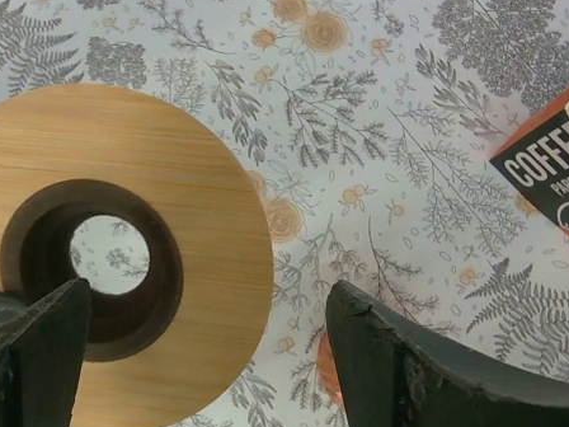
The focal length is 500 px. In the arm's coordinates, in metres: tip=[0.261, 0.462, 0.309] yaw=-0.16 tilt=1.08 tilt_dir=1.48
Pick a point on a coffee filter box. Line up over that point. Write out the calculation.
Coffee filter box: pixel (562, 158)
Where the gripper would land: (210, 293)
Offset right in the picture: about 0.219 m
Offset up in the picture: about 0.099 m
Picture right, in the arm's axes = (cos(yaw), sin(yaw)) = (cos(-0.16), sin(-0.16)) = (0.987, -0.159)
Picture up, in the arm's axes = (-sin(yaw), cos(yaw)) = (0.159, 0.987)
Move = offset right * picture right + offset up * picture up = 0.219 * (0.987, -0.159) + 0.099 * (0.159, 0.987) = (0.232, 0.063) m
New position = tip + move = (0.261, 0.462) + (0.232, 0.063) = (0.493, 0.525) m
Distance to move = sqrt(0.232^2 + 0.063^2) = 0.240 m
Lined up already (within 0.02 m)? 0.240 >= 0.02, so no
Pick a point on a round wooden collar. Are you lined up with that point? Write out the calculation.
Round wooden collar: pixel (61, 155)
Where the gripper would land: (210, 293)
Offset right in the picture: about -0.043 m
Offset up in the picture: about 0.041 m
Picture right, in the arm's axes = (cos(yaw), sin(yaw)) = (cos(-0.16), sin(-0.16)) = (0.987, -0.159)
Picture up, in the arm's axes = (-sin(yaw), cos(yaw)) = (0.159, 0.987)
Move = offset right * picture right + offset up * picture up = -0.043 * (0.987, -0.159) + 0.041 * (0.159, 0.987) = (-0.036, 0.047) m
New position = tip + move = (0.261, 0.462) + (-0.036, 0.047) = (0.225, 0.509) m
Distance to move = sqrt((-0.036)^2 + 0.047^2) = 0.059 m
Lined up (within 0.02 m)? 0.059 >= 0.02, so no
